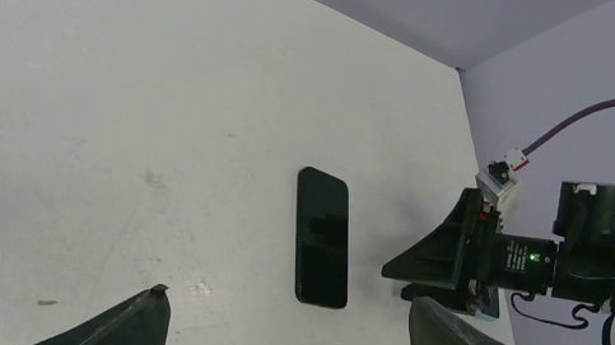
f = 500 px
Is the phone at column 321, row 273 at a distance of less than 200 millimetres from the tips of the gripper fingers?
nope

